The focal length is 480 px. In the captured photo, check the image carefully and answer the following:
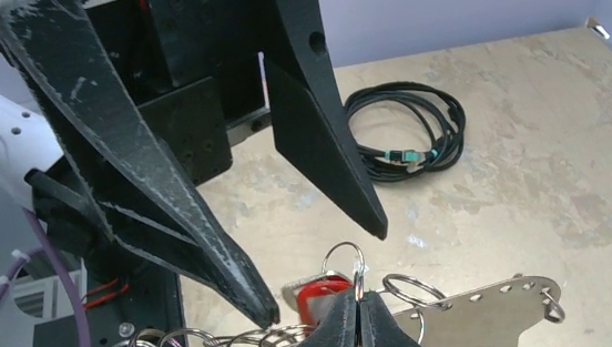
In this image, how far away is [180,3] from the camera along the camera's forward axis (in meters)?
0.173

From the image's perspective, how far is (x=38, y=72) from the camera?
14.4 centimetres

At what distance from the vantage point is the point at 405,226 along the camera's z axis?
1.726 feet

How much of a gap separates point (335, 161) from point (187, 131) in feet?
0.200

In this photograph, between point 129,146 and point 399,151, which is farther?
point 399,151

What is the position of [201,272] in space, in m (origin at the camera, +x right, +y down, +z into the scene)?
(-0.037, 0.036, 0.179)

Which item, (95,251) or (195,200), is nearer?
(195,200)

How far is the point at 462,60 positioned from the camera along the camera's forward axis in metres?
0.730

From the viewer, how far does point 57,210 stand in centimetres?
40.1

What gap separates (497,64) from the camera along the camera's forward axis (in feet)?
2.365

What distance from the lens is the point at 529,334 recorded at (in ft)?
1.424

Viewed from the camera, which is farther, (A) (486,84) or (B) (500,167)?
(A) (486,84)

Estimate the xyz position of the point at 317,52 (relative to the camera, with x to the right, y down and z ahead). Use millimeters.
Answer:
(5, -47, 191)

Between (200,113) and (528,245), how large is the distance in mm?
425

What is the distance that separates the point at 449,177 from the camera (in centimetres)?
57.0

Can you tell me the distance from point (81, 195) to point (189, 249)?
10.24 inches

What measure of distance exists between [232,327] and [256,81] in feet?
1.023

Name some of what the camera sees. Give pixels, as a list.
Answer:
- red key (314, 293)
